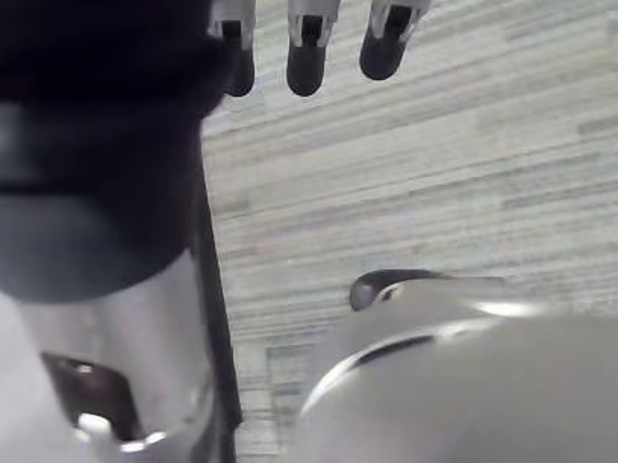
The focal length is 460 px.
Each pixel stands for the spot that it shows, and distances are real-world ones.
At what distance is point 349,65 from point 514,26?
217mm

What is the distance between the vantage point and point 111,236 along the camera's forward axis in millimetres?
58

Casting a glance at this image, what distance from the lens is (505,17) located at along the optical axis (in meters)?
0.616

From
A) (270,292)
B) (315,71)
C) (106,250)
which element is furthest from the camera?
(270,292)

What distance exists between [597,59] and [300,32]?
56.7cm

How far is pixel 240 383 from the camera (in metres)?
0.682

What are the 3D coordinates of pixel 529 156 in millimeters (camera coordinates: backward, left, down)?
(-589, -266, -94)

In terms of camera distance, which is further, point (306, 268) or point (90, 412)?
point (306, 268)

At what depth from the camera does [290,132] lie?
698 millimetres

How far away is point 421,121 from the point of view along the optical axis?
63.5 centimetres

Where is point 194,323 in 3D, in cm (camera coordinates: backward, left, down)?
(-7.8, 2.0, 1.6)

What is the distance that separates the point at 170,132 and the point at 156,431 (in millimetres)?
53

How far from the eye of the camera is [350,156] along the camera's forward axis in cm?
66.2

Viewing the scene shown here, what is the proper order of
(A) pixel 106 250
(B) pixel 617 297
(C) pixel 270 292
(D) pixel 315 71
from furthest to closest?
(C) pixel 270 292 > (B) pixel 617 297 > (D) pixel 315 71 > (A) pixel 106 250

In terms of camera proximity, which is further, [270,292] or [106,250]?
[270,292]

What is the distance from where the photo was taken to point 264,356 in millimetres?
674

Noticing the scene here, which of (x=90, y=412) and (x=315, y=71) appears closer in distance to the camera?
(x=90, y=412)

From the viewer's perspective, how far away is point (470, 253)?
597 millimetres

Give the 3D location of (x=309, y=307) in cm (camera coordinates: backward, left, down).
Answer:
(-66.0, 0.1, 10.7)

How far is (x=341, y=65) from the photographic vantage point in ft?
2.240

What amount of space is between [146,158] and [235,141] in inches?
27.21

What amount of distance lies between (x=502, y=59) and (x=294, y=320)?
44.5 centimetres

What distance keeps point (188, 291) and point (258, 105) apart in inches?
27.01
